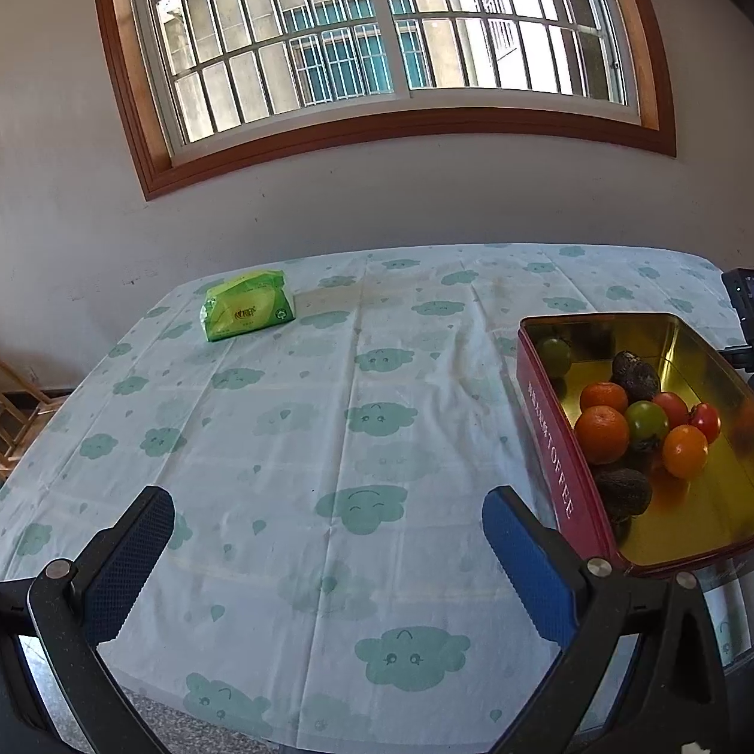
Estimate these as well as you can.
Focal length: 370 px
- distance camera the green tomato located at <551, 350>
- 28.7 cm
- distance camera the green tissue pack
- 50.6 cm
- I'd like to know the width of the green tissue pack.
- 8.2 cm
